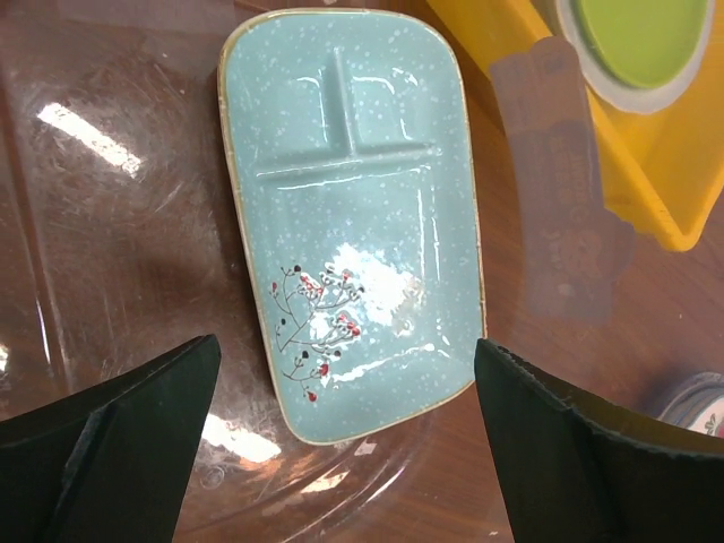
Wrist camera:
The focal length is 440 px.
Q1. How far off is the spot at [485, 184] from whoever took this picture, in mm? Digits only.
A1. 302

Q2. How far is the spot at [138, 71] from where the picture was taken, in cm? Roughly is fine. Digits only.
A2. 20

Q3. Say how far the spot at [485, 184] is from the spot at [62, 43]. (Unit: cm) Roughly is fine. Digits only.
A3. 24

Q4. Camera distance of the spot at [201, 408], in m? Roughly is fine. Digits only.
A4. 0.13

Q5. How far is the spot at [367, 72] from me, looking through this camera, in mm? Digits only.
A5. 232

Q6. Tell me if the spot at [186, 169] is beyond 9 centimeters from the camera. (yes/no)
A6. Yes

